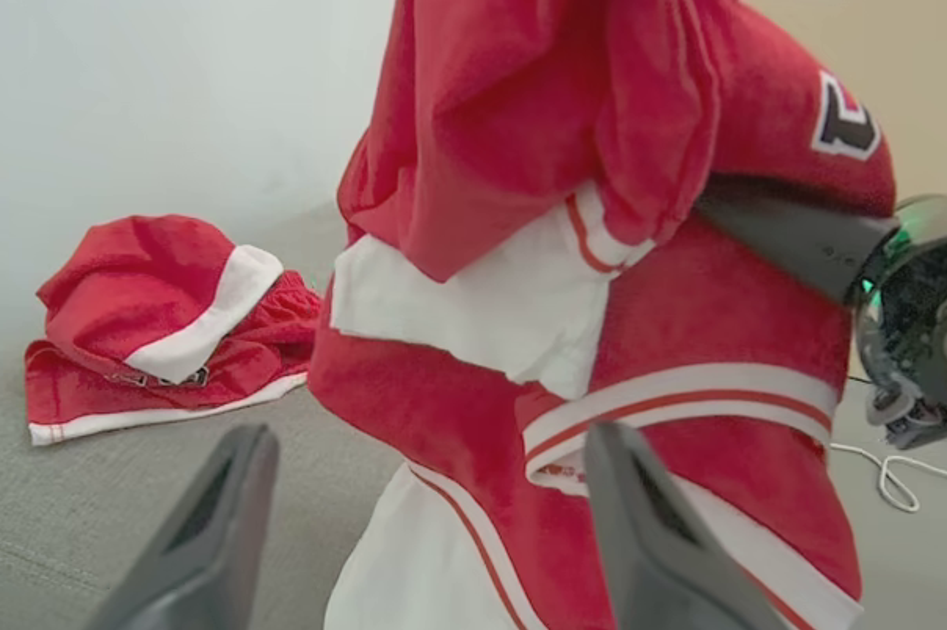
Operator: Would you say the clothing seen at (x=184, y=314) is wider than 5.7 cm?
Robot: yes
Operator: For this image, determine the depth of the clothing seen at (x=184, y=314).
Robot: 43 cm
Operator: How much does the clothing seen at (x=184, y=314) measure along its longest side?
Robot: 17 cm
